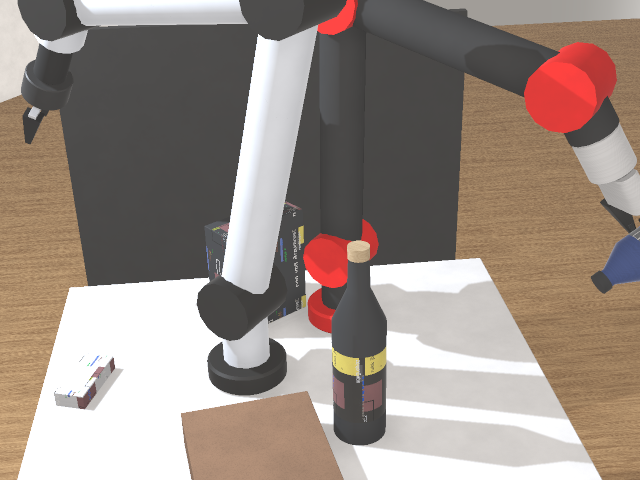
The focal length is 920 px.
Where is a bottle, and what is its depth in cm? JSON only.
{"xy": [359, 355], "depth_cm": 123.3}
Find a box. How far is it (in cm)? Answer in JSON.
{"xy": [84, 381], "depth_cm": 141.5}
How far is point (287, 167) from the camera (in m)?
1.247
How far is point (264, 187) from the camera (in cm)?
124.7
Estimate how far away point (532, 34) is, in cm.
571.3
